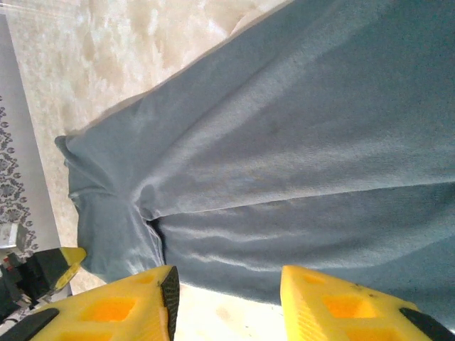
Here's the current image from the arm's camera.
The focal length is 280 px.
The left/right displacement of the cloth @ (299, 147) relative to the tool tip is 5 centimeters to the right.
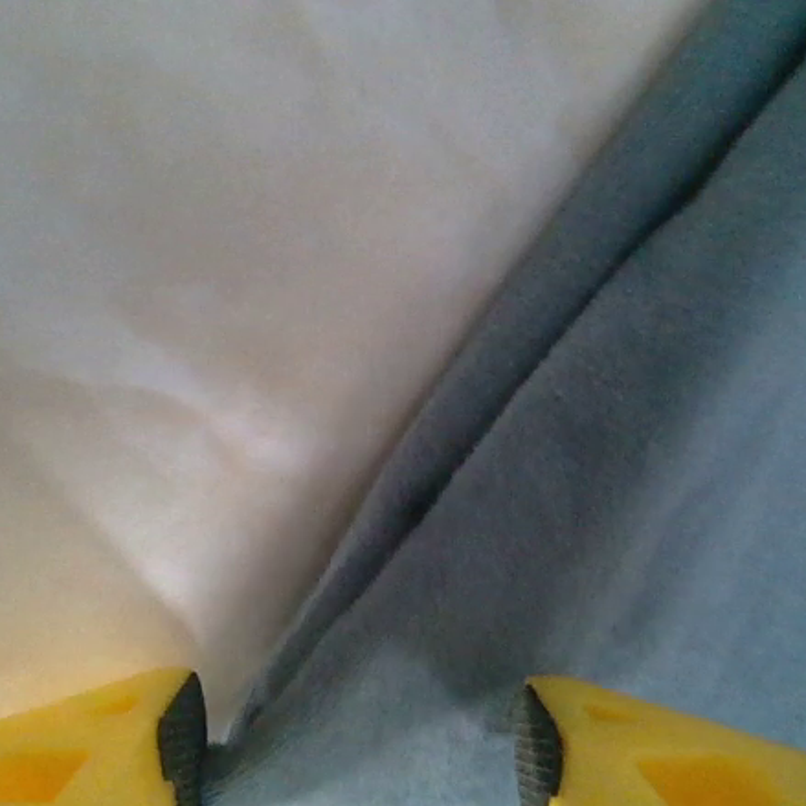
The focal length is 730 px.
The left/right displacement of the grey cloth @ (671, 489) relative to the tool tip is 5 centimeters to the right.
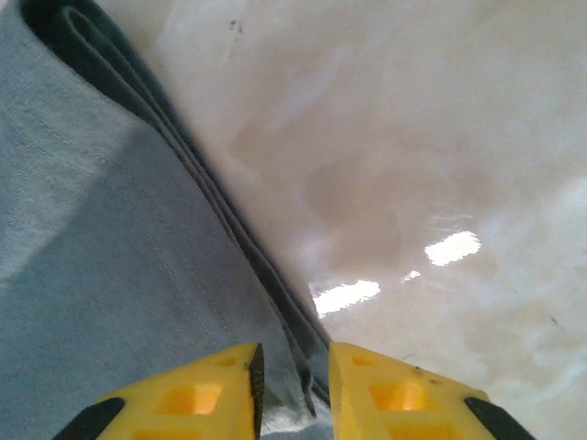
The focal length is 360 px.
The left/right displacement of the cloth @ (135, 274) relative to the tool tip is 5 centimeters to the left.
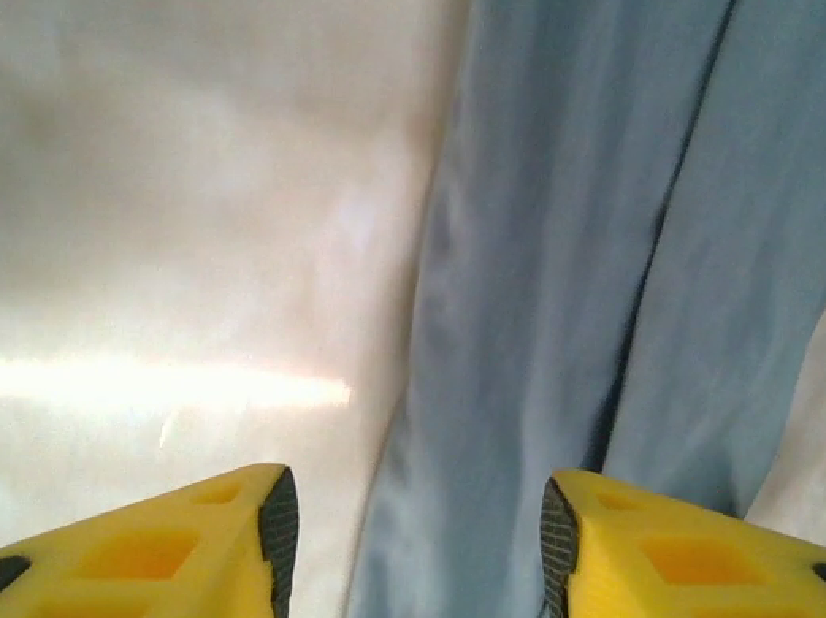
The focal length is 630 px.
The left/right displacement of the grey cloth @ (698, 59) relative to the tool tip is 8 centimeters to the right.
